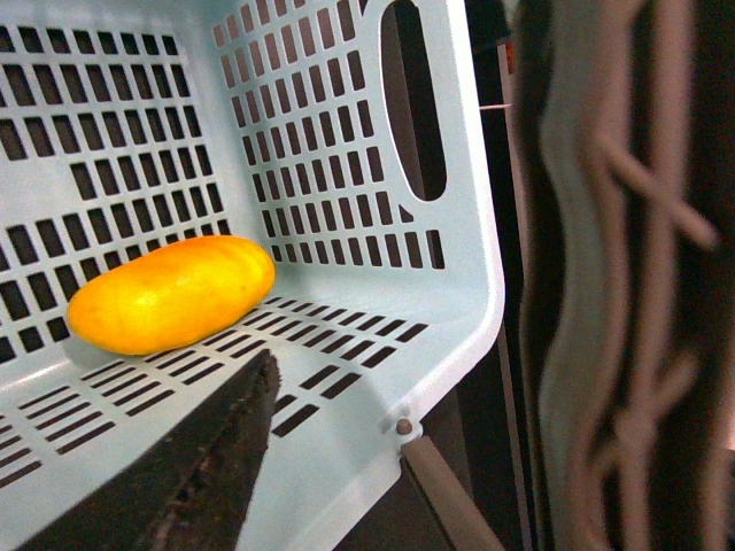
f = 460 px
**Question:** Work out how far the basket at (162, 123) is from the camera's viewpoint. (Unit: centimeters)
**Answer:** About 30.5 centimeters

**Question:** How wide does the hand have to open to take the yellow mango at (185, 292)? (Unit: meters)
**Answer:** About 0.059 meters

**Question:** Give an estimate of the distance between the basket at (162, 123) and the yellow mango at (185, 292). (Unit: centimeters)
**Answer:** About 12.6 centimeters

